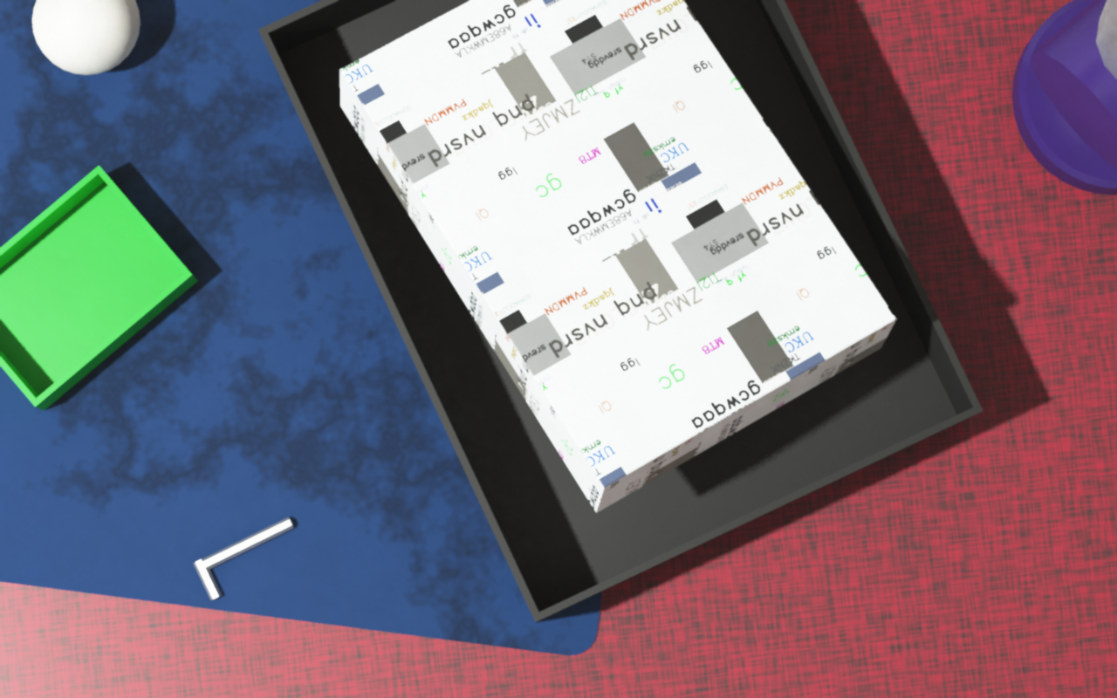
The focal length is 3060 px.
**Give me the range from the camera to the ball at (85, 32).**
1.89 m

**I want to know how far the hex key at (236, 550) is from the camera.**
1.92 m

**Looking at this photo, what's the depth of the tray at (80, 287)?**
1.93 m

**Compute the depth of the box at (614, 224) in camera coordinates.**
1.81 m

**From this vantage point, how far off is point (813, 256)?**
1.81 m

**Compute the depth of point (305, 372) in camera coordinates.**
1.93 m

